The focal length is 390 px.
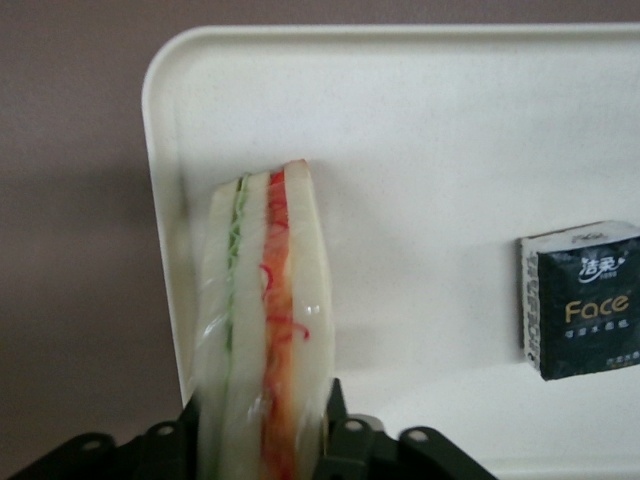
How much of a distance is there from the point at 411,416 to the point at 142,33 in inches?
9.88

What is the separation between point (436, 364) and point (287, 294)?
140 mm

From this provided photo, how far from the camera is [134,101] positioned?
0.605ft

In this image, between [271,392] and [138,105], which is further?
[138,105]

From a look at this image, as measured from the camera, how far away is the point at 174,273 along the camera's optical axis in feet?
0.67

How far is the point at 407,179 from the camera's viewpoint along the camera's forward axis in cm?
19.8

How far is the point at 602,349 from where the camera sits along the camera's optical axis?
0.19m

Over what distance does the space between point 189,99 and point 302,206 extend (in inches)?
3.29

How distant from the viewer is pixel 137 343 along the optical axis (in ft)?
0.71

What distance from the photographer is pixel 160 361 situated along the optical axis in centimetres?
22.1

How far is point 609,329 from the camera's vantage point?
18.9 cm

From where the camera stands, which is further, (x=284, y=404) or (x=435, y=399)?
(x=435, y=399)

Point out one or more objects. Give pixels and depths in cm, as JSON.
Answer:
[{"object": "sandwich", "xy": [264, 330], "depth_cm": 11.8}, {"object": "tray", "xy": [419, 130], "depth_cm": 19.1}]

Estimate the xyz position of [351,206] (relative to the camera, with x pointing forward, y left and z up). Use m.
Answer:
(0.201, -0.015, 0.020)

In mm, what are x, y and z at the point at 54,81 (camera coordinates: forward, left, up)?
(181, 126, 77)

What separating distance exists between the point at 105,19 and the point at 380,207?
0.509 feet

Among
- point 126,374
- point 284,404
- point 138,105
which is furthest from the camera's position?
point 126,374

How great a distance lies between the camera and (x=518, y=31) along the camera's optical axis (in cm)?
18.0
